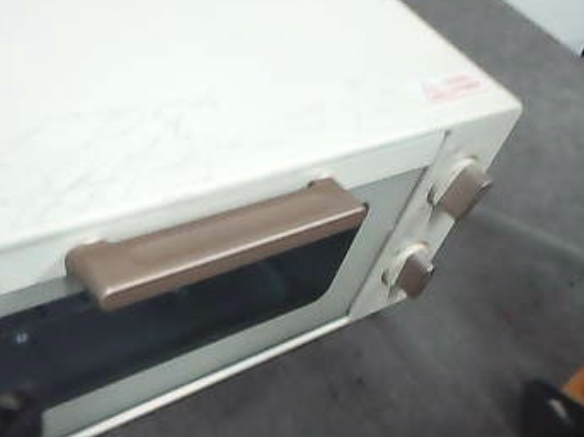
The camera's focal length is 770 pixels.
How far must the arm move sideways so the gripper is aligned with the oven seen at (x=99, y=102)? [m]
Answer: 0.080 metres to the left
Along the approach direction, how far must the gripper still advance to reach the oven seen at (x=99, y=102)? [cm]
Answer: 22.3 centimetres
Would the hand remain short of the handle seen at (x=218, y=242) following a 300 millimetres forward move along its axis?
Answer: no
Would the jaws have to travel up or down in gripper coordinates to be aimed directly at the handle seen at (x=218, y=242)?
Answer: down
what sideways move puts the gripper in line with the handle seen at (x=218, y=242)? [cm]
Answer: 2.7 centimetres to the left
